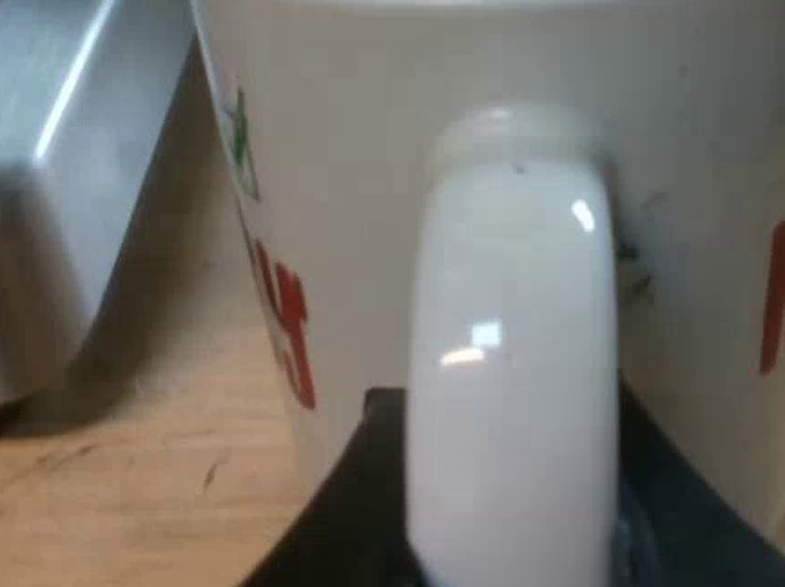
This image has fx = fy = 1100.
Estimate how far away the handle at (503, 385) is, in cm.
8.9
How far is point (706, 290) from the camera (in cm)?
13.5
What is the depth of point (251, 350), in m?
0.22
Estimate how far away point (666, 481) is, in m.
0.09
